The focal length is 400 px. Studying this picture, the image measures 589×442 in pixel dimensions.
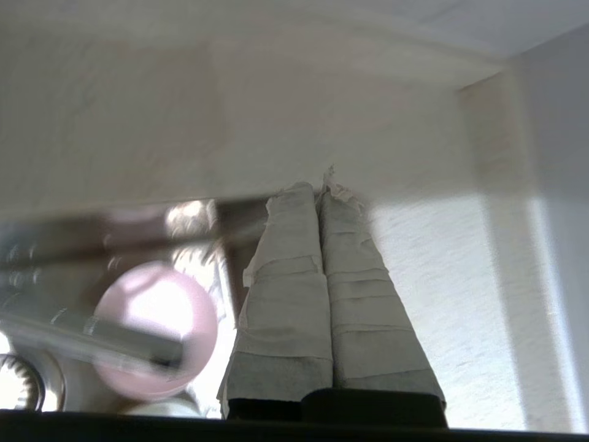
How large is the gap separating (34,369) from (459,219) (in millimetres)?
408

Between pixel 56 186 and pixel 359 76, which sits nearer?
pixel 56 186

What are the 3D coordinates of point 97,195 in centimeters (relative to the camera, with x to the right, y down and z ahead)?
(-10.2, -1.3, 19.8)

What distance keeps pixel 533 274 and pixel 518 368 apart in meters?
0.094

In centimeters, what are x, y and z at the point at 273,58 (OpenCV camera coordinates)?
(-1.5, -11.1, 27.0)

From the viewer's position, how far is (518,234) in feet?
1.292

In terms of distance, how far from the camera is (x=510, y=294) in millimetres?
399

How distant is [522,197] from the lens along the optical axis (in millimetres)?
390

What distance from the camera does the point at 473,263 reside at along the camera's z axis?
1.251 ft

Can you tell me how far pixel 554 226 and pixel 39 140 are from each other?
42.1 centimetres

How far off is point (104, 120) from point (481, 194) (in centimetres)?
35.2

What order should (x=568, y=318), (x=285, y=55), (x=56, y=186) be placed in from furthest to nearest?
(x=568, y=318) → (x=285, y=55) → (x=56, y=186)

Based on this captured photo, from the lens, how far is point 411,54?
31.5 cm

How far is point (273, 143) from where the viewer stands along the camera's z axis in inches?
10.45

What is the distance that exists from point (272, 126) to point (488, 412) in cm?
31.4

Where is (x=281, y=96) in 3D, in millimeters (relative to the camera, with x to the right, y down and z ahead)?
(-9, -86, 274)

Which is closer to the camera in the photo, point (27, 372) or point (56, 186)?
point (56, 186)

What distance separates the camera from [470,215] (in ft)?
1.274

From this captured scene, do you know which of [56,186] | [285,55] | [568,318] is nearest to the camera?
[56,186]

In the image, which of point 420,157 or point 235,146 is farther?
point 420,157

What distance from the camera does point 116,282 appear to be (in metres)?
0.384

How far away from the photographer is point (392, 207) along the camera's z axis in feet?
1.065

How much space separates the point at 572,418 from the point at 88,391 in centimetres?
45.8
